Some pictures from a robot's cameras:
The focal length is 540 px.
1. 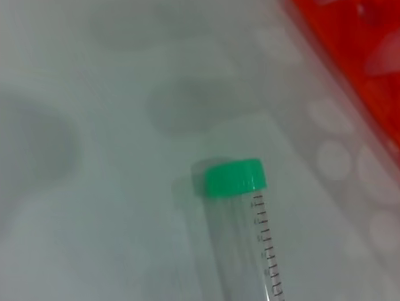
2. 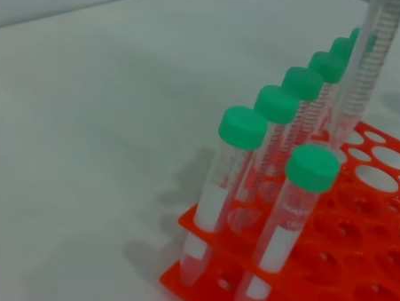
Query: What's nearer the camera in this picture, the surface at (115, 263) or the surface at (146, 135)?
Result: The surface at (115, 263)
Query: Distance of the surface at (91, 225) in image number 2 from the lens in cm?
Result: About 32.9 cm
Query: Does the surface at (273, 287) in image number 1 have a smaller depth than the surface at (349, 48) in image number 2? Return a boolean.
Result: True
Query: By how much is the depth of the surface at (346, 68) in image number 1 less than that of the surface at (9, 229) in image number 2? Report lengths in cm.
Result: 8.2 cm
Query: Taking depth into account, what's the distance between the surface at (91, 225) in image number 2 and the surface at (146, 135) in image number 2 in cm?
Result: About 11.7 cm
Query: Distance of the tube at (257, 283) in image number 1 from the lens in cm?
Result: About 19.8 cm
